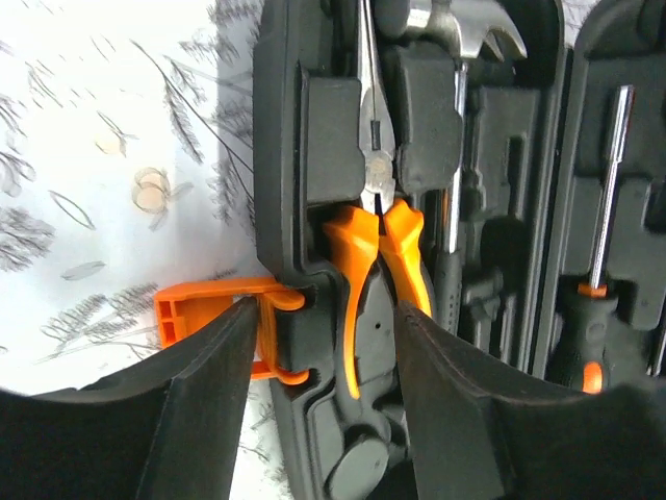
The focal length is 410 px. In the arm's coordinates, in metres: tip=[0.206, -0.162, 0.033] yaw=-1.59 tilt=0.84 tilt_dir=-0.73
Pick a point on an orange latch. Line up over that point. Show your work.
Orange latch: at (188, 306)
Going straight down, the gripper lands at: (325, 305)
Error right in the picture ~ -0.043 m
Error up in the picture ~ 0.004 m
Picture right, in the arm's axes = (cos(yaw), sin(yaw)) = (cos(-1.59), sin(-1.59)) = (-0.019, -1.000)
Picture up, in the arm's axes = (-sin(yaw), cos(yaw)) = (1.000, -0.019)
Move = error right * picture right + error up * picture up = -0.043 * (-0.019, -1.000) + 0.004 * (1.000, -0.019) = (0.005, 0.043) m
New position = tip + move = (0.206, -0.162) + (0.005, 0.043) = (0.211, -0.119) m
Length of the move = sqrt(0.005**2 + 0.043**2) = 0.043 m
Lined up before moving (within 0.02 m)? 0.043 >= 0.02, so no
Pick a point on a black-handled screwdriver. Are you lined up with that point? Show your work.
Black-handled screwdriver: at (579, 364)
Going straight down, the gripper lands at: (325, 305)
Error right in the picture ~ 0.149 m
Error up in the picture ~ -0.060 m
Picture right, in the arm's axes = (cos(yaw), sin(yaw)) = (cos(-1.59), sin(-1.59)) = (-0.019, -1.000)
Picture up, in the arm's axes = (-sin(yaw), cos(yaw)) = (1.000, -0.019)
Move = error right * picture right + error up * picture up = 0.149 * (-0.019, -1.000) + (-0.060) * (1.000, -0.019) = (-0.063, -0.148) m
New position = tip + move = (0.206, -0.162) + (-0.063, -0.148) = (0.143, -0.310) m
Length of the move = sqrt((-0.063)**2 + (-0.148)**2) = 0.161 m
Lined up (within 0.02 m)? 0.161 >= 0.02, so no
